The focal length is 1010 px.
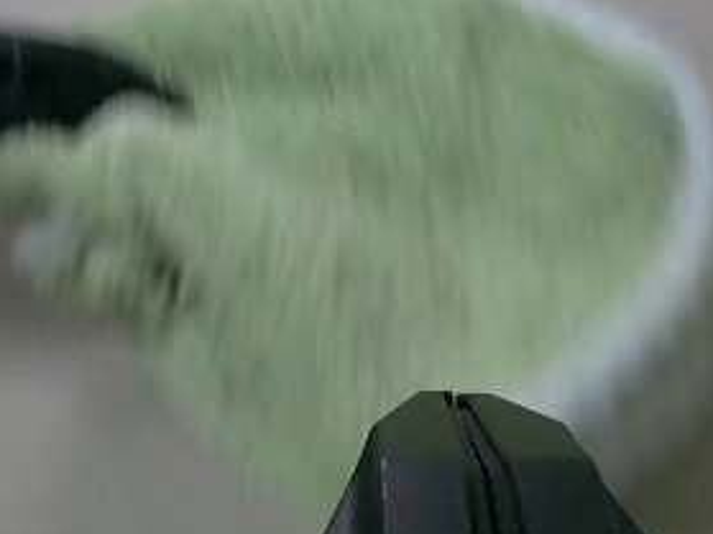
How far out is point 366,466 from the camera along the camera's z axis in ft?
0.25

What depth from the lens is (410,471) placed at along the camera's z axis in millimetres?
72

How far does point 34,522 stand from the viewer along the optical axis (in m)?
0.21

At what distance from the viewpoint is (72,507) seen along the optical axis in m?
0.21

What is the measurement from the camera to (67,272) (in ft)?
0.71

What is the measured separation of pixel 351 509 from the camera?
7.1cm

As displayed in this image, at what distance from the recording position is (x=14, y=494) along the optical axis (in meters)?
0.22

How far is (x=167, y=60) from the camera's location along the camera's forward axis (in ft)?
0.77

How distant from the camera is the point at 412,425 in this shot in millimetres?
81
